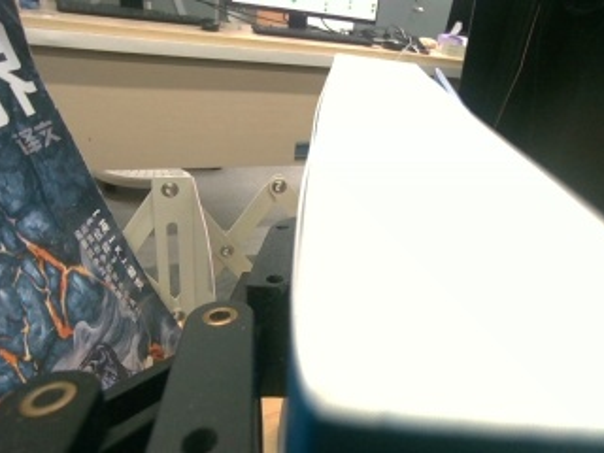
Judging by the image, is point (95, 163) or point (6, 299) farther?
point (95, 163)

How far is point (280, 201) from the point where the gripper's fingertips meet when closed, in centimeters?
16.8

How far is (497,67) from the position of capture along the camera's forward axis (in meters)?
1.253

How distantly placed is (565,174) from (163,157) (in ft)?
4.408

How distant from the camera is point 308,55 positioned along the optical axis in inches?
52.23

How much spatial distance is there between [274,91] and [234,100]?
0.441ft

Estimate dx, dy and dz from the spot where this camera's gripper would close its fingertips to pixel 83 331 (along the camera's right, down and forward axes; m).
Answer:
(-0.122, 0.043, 0.090)

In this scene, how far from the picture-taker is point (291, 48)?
132.6cm

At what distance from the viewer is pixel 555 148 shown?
1354 mm

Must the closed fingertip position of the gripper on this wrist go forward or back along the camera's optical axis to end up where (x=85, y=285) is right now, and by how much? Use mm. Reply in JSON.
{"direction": "forward", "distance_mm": 99}

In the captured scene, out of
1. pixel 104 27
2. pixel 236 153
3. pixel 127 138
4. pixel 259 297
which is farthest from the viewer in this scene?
pixel 236 153

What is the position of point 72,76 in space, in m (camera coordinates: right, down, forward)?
(-0.631, -0.415, 1.168)

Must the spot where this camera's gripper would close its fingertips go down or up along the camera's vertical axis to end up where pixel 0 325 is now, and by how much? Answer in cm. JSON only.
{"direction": "down", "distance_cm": 3.0}

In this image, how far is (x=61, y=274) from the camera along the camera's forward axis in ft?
0.645

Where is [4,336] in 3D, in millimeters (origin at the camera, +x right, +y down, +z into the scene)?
(-110, 41, 159)

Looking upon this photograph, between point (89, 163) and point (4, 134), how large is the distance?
1247 mm

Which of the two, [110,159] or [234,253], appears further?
[110,159]

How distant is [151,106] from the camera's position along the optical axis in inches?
50.21

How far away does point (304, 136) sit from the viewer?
4.878ft

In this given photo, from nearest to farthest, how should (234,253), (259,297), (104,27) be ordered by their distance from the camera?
(259,297)
(234,253)
(104,27)

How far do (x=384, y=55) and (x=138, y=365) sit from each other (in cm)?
143.4

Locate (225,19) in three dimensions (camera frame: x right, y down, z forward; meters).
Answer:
(-0.285, -0.777, 1.552)

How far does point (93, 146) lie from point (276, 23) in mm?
874

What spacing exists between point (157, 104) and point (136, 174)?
608mm

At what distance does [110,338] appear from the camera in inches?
8.56

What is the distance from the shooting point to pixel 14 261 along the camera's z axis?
0.173 metres
